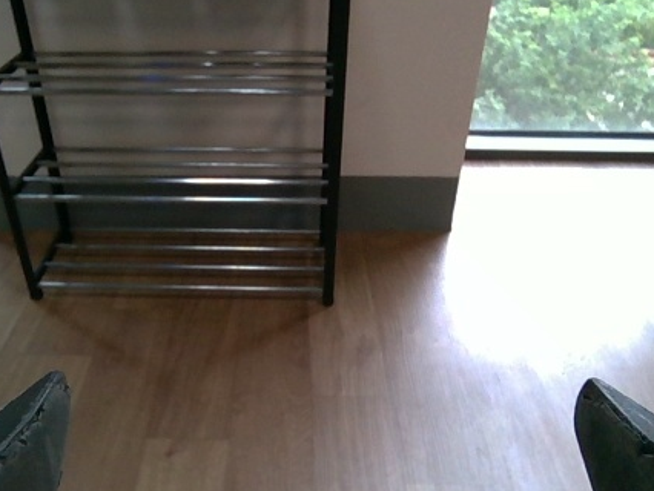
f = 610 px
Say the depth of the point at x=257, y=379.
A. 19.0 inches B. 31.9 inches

B.

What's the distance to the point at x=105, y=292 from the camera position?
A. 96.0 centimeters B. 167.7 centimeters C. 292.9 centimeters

A.

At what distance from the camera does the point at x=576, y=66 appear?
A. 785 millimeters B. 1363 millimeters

B.

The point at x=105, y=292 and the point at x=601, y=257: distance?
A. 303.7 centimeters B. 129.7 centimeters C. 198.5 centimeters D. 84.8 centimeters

D.

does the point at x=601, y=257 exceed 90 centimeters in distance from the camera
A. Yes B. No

A.

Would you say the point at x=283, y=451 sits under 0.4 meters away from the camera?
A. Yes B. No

B.

